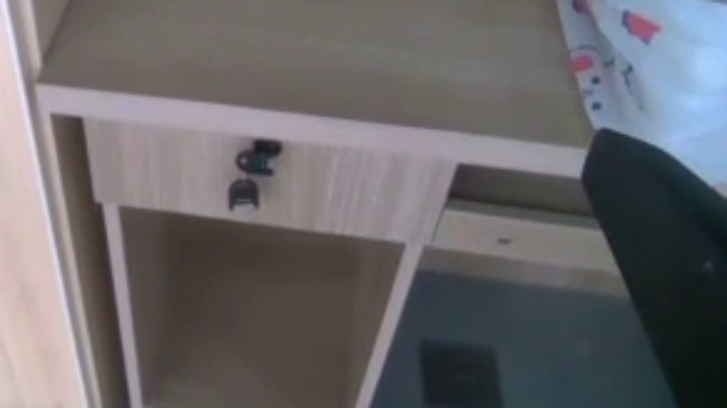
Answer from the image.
Find the depth of the surface at (546,245). (Unit: centimeters)
Answer:
64.8 centimeters.
closer one? the surface at (678,287) / the surface at (48,359)
Answer:
The surface at (678,287).
Please identify which of the surface at (666,85) and the surface at (70,347) is nearest the camera.
Answer:
The surface at (666,85).
The surface at (212,274) or the surface at (601,55), farther from camera?
Answer:
The surface at (212,274).
Q: distance between the surface at (666,85) and the surface at (48,359)? (Unit: centimeters)
Answer:
59.1 centimeters.
